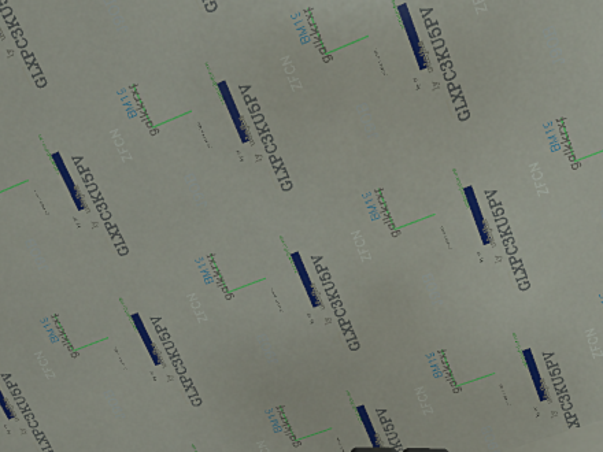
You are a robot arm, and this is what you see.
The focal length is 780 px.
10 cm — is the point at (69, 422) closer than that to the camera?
no

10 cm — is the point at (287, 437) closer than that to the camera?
no

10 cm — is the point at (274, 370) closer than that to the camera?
no

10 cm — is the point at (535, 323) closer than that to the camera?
no

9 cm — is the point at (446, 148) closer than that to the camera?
no

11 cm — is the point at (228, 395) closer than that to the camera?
no

